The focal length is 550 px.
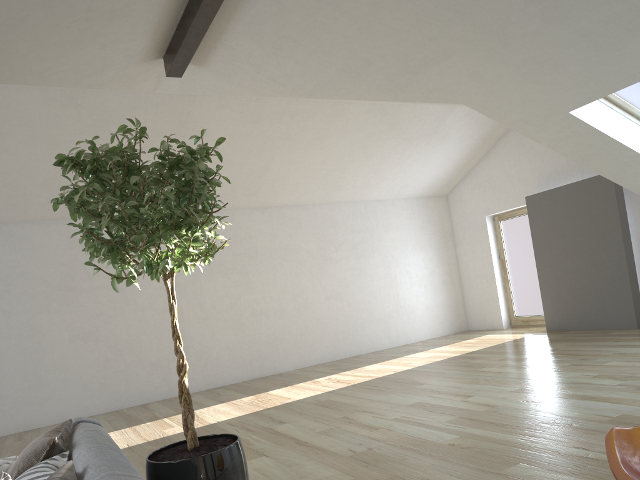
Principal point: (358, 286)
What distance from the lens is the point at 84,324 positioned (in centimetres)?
777

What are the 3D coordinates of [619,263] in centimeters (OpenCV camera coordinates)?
(370, -32, 786)

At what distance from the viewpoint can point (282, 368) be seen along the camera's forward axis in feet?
30.1

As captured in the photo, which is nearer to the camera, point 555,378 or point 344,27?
point 344,27

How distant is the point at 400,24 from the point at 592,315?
5.67 metres

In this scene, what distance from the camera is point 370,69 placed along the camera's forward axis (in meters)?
5.06

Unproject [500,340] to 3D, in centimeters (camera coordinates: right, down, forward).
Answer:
(228, 87, 888)

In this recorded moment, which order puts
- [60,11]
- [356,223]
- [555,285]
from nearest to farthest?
1. [60,11]
2. [555,285]
3. [356,223]

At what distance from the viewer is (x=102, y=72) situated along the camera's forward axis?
4.97 m

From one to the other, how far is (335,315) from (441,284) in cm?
247

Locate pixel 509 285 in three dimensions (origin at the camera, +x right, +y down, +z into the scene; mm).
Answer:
(2835, -13, 10393)

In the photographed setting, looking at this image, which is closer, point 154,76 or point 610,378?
point 610,378

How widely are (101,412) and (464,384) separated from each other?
16.9 feet

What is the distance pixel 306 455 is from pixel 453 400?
5.37 feet

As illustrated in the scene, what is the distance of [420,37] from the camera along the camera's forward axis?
14.8ft

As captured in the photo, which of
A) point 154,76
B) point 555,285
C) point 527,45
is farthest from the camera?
point 555,285

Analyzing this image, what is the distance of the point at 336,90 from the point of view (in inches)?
217

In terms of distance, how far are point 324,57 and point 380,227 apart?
5514 millimetres

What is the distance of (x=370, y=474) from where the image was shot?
11.3 feet

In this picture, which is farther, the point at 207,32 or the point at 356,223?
the point at 356,223

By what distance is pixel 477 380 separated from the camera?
5.90m

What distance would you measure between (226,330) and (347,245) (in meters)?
2.67

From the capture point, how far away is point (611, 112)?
18.2 ft
